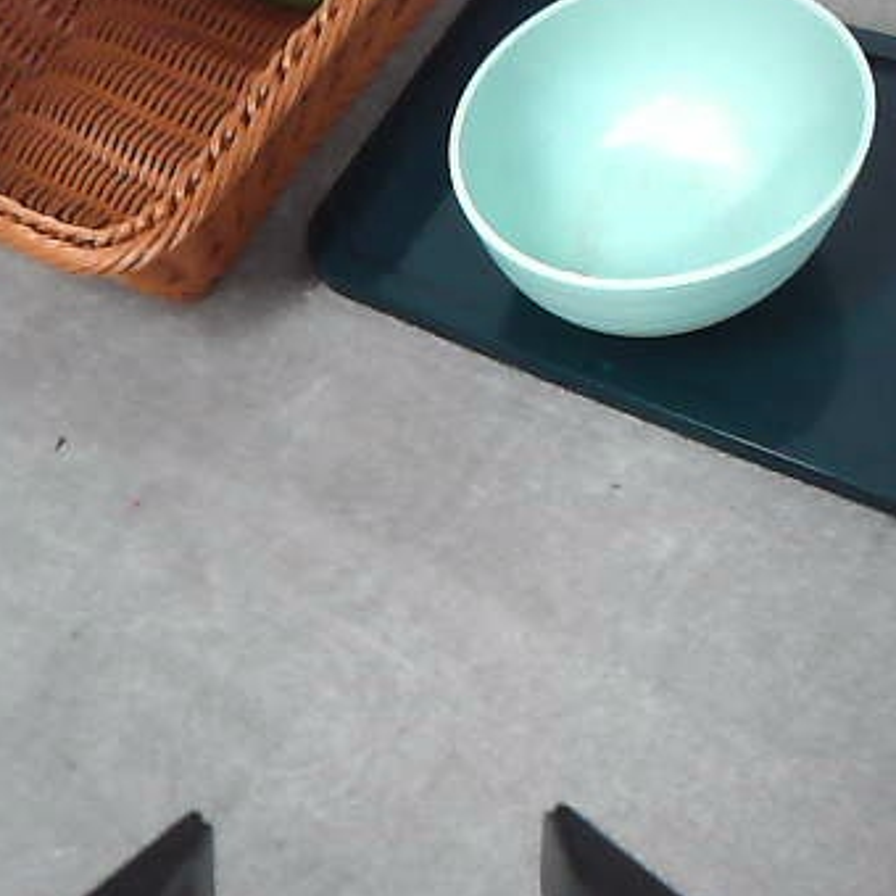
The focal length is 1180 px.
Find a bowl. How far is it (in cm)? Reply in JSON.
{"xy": [665, 151], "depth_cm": 40.1}
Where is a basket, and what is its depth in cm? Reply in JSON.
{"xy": [75, 122], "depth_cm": 48.6}
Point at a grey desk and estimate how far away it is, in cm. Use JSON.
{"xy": [301, 599], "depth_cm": 37.6}
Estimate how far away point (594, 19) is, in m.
0.378
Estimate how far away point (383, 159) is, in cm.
44.4
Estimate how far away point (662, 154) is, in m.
0.401
